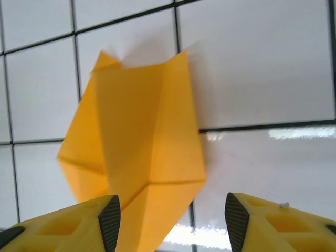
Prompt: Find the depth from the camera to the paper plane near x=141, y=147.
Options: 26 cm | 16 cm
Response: 16 cm

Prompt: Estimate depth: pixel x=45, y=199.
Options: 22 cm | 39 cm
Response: 22 cm

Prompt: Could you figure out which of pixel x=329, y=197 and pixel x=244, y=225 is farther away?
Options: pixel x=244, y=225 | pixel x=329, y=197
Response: pixel x=329, y=197

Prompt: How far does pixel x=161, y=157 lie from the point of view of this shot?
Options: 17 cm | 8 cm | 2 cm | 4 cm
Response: 17 cm

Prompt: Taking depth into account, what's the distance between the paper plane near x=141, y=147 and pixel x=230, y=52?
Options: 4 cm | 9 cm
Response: 9 cm

